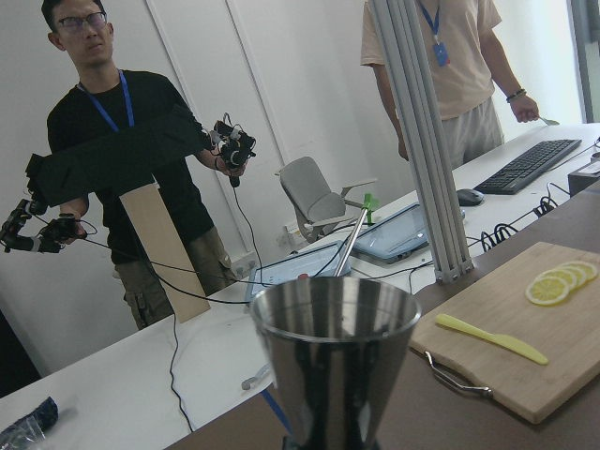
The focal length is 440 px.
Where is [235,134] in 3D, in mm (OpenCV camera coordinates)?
(-182, -262, 1229)

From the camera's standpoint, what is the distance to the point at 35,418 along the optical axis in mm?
893

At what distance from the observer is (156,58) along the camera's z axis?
7.628 feet

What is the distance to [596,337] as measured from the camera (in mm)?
536

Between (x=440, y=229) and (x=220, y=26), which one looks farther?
(x=220, y=26)

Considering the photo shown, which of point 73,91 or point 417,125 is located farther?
point 73,91

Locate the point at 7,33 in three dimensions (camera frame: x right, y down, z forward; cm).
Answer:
(-132.9, -88.4, 196.7)

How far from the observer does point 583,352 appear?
1.708ft

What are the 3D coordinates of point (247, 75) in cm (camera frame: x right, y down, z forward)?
(-31.1, -88.8, 254.5)

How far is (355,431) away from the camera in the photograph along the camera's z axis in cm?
21.4

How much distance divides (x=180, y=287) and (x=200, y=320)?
10.6cm

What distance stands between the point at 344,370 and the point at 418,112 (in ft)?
1.84

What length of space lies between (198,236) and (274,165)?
3.988 feet

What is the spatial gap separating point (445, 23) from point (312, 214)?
1.03 metres

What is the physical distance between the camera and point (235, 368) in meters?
0.93

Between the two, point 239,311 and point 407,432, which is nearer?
point 407,432

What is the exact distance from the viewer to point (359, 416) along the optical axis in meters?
0.21

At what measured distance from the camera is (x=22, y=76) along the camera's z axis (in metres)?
2.01

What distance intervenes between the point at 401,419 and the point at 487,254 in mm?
408

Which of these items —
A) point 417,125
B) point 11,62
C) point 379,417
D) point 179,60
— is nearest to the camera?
point 379,417

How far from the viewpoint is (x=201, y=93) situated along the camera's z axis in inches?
96.51

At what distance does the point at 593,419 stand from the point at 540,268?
0.29 meters

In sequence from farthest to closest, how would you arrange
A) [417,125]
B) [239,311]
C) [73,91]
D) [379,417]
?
[73,91] > [239,311] > [417,125] > [379,417]
